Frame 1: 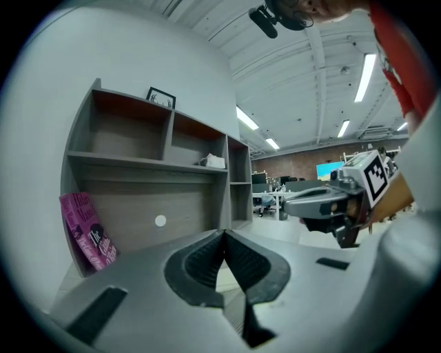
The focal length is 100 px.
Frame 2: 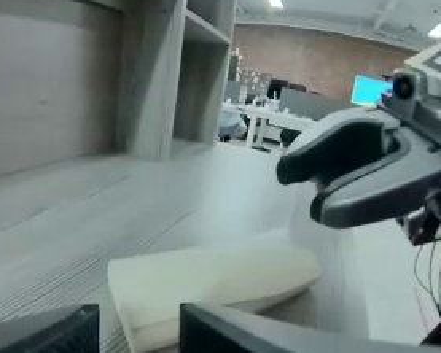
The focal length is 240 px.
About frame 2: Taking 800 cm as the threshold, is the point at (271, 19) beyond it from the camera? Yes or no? no
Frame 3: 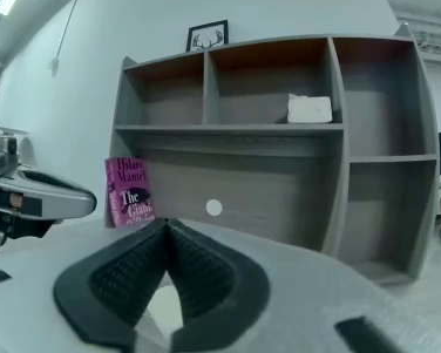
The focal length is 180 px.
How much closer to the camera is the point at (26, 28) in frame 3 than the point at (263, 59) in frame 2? 348.4 cm
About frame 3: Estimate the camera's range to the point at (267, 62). 45.6 cm
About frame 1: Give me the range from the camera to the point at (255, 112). 236.9 cm
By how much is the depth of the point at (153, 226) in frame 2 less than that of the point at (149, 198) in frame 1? 12.8 cm
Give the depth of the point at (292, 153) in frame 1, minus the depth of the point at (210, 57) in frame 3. 363.2 cm
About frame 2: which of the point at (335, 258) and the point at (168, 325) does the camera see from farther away the point at (335, 258)
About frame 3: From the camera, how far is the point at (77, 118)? 71.6 cm
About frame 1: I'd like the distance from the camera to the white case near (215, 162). 48.4 cm
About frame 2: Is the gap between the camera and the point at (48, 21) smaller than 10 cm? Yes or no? no
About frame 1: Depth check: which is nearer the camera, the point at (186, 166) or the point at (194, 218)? the point at (186, 166)
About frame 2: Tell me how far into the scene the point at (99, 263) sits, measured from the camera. 17.1 cm
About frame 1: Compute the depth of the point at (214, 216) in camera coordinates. 59.8 cm
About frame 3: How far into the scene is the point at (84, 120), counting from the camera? 70.1 cm
